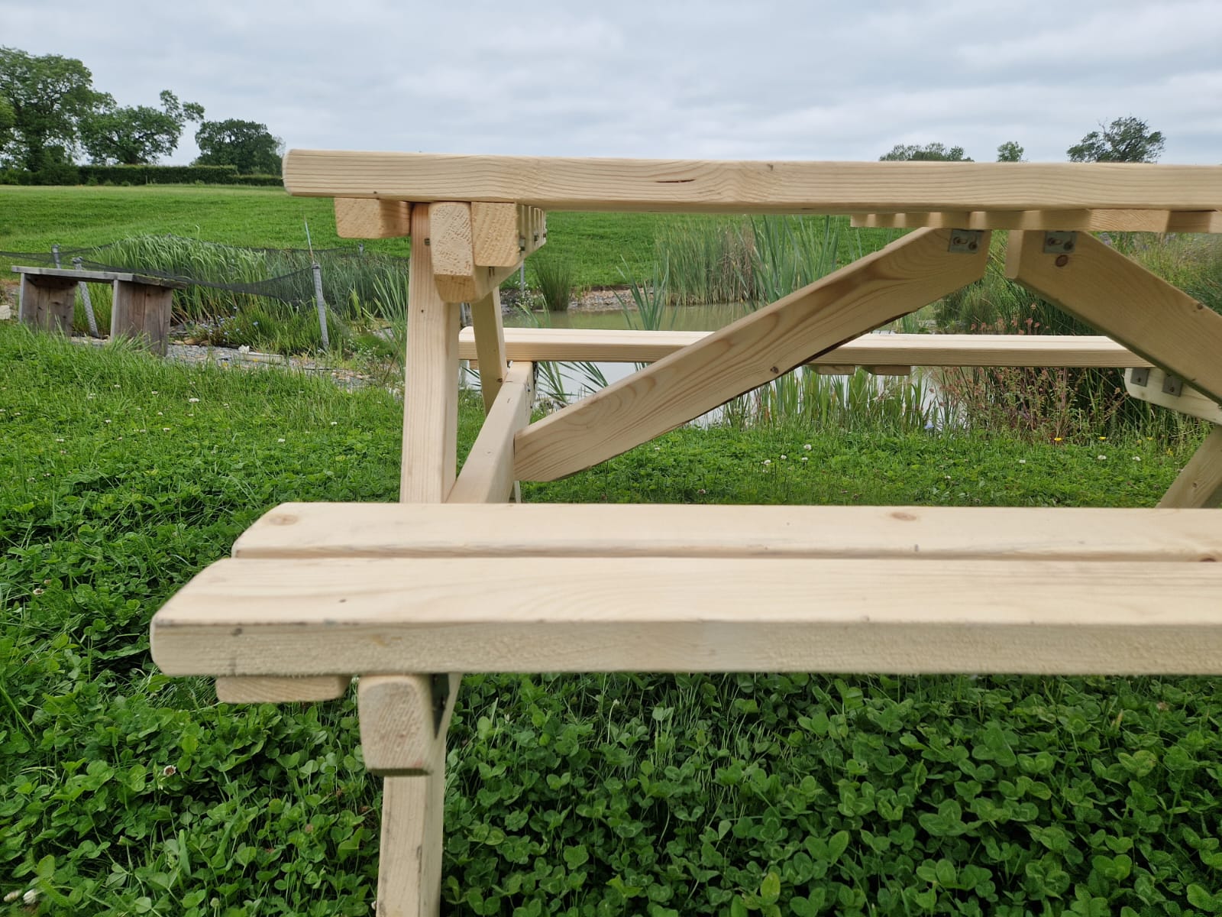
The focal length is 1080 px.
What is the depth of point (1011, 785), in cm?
139.2
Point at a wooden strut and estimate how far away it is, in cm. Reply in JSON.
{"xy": [749, 354], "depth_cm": 161.0}
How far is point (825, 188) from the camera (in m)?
1.32
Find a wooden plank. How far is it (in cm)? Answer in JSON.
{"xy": [835, 358], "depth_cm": 181.1}
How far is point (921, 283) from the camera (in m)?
1.57
